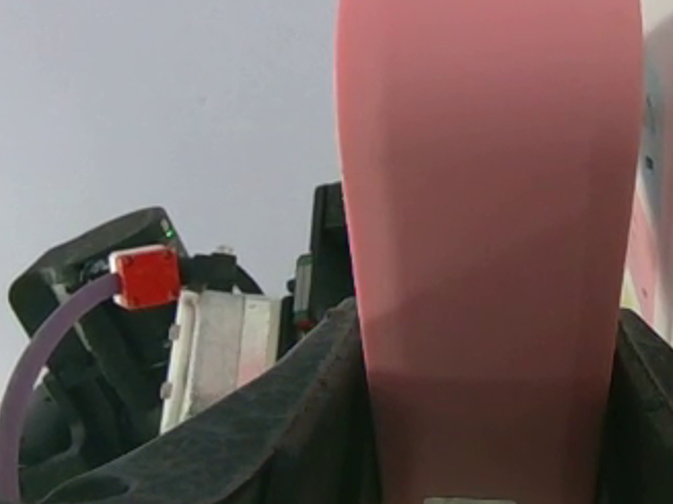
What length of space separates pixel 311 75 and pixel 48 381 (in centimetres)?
43.1

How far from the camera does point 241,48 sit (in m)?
0.788

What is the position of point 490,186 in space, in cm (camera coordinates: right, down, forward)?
(1.7, -0.7, 9.7)

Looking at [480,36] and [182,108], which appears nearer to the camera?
[480,36]

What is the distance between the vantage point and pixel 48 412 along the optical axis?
43.2 centimetres

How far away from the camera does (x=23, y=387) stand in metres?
0.405

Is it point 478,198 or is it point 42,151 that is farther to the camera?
point 42,151

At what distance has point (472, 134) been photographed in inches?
3.68

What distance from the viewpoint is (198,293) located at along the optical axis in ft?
1.044

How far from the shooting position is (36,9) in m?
0.805

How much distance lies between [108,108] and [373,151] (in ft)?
2.448

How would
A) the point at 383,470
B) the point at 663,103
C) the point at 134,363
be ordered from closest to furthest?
the point at 383,470, the point at 663,103, the point at 134,363

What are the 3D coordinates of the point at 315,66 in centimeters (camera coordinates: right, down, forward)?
(-1.5, -16.0, 78.2)

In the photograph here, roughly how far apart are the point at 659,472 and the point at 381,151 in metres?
0.044

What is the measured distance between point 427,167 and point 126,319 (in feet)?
1.054

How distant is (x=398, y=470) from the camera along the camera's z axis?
12.7 centimetres

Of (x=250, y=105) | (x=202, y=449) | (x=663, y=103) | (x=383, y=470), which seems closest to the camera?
(x=202, y=449)

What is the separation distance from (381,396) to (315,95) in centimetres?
68.4

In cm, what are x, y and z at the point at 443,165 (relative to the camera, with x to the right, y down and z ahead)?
(1.2, -0.9, 9.6)

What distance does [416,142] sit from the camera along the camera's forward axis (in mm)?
95

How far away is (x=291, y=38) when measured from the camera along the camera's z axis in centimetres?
78.2

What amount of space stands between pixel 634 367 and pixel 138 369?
328mm

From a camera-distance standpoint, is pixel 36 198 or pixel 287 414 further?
pixel 36 198
